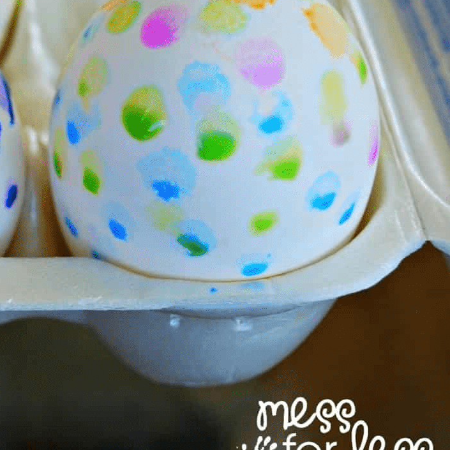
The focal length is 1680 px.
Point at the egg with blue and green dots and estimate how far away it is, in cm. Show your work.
Location: (214, 126)
Edges: (58, 218), (355, 37)
Apparent size = √((355 - 58)² + (218 - 37)²) = 348 px
True size ≈ 4.4 cm
Depth = focal length · true size / apparent size = 1680 · 4.4 / 348 = 21.2 cm
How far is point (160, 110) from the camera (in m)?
0.208
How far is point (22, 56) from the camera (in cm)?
26.0
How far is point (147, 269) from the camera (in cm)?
21.5
